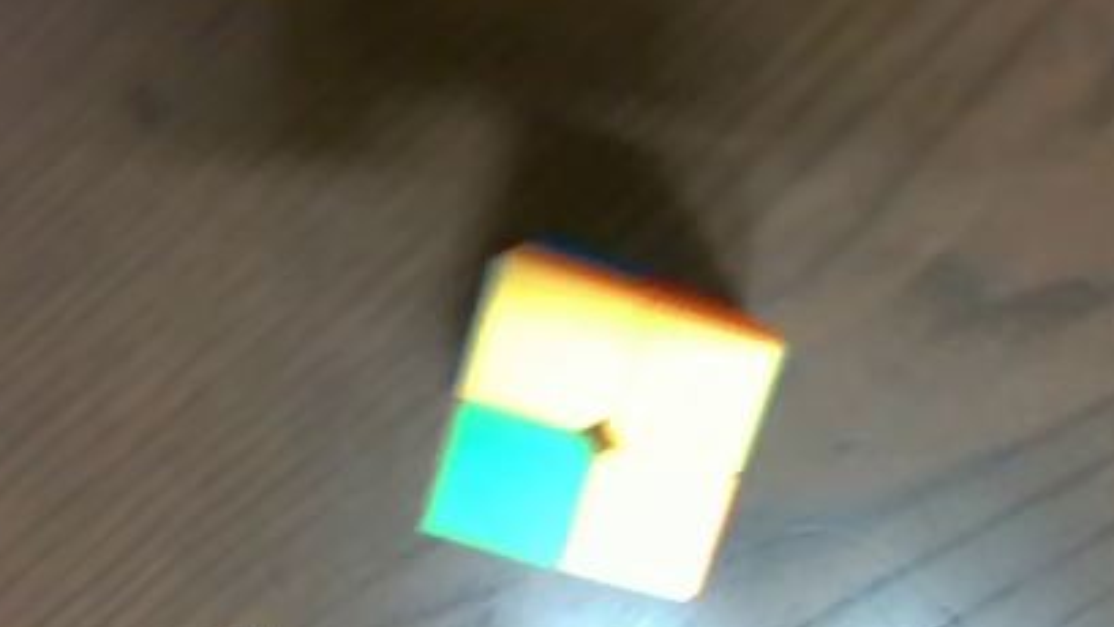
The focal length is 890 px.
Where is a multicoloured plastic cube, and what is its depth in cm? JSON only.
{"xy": [616, 383], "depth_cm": 14.8}
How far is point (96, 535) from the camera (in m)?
0.20
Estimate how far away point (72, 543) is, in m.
0.20
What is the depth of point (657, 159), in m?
0.19
